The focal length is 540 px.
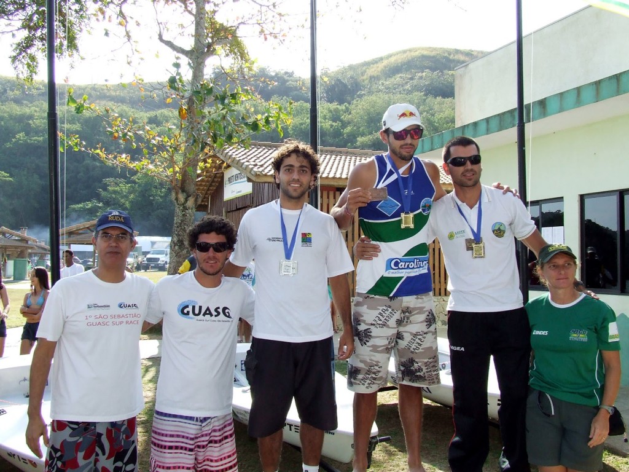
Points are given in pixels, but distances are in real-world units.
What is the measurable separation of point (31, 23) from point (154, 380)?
26.4ft

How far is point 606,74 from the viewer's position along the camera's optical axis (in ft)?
28.0

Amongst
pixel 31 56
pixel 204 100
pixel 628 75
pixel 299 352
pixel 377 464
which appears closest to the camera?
pixel 299 352

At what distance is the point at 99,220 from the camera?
324 centimetres

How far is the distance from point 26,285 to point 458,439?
108 ft

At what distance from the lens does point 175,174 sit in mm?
11898

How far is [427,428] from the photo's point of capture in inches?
234

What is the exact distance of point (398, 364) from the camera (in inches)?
145

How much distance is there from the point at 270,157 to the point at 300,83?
2362 millimetres

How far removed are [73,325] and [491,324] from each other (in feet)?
8.34

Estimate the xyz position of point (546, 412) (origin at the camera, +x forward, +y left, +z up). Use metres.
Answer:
(3.36, -1.43, -1.09)

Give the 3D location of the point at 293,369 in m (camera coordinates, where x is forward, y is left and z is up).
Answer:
(3.31, 0.13, -0.81)

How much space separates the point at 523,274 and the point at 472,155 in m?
2.24

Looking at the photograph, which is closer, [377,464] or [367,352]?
[367,352]

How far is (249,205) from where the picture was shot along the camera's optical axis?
603 inches

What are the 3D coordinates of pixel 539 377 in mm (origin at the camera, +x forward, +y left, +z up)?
(3461, -1430, -896)

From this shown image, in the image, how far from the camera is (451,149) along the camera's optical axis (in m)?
3.73

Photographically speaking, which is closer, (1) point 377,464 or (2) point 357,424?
(2) point 357,424

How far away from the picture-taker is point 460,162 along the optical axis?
145 inches

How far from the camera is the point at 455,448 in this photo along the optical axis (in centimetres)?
358

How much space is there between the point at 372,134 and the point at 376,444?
67.7 meters

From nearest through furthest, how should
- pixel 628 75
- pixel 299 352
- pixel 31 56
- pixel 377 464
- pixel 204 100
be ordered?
1. pixel 299 352
2. pixel 377 464
3. pixel 628 75
4. pixel 204 100
5. pixel 31 56

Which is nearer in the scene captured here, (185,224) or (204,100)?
(204,100)
